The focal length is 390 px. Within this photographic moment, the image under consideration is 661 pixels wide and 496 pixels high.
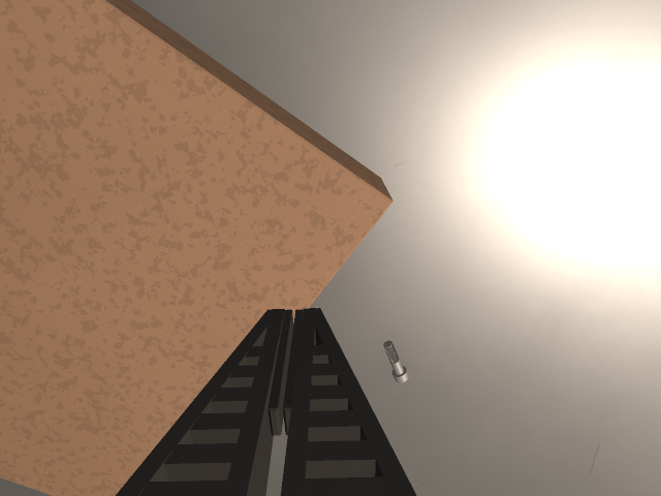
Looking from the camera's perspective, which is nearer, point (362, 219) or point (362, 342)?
point (362, 219)

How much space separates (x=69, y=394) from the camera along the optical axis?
16.5 cm

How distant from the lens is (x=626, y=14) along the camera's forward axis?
13.7 centimetres

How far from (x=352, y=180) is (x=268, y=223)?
33 mm

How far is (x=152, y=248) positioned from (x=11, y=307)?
62 mm

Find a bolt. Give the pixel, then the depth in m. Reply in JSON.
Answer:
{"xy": [396, 363], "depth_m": 0.195}

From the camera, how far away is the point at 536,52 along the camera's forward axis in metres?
0.142

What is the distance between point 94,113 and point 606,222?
0.204 meters

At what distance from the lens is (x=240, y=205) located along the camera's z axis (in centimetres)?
13.1

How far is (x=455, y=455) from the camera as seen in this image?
23.4cm

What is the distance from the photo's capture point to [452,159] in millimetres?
158

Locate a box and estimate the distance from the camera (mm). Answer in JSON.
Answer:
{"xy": [143, 233], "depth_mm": 134}

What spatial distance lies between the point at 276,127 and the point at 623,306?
7.39 inches

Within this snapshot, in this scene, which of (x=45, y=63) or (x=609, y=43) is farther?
(x=609, y=43)

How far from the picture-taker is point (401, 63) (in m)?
0.143

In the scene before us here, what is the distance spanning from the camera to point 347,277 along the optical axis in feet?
0.592

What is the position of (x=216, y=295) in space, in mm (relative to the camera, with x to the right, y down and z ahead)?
(-43, 18, 145)

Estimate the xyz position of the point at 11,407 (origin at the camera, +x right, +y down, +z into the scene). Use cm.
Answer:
(-13.8, 6.9, 16.8)

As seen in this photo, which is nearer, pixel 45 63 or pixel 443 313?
pixel 45 63
